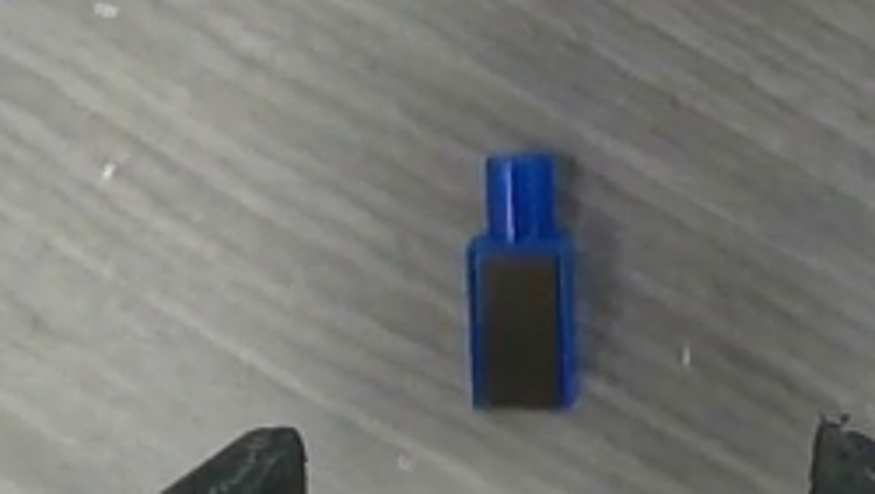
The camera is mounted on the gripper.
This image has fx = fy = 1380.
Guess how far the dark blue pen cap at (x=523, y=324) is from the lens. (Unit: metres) About 0.180 m
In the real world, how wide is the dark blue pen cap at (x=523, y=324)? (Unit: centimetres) About 1.4 cm
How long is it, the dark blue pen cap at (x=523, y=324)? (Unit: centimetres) About 3.4 cm
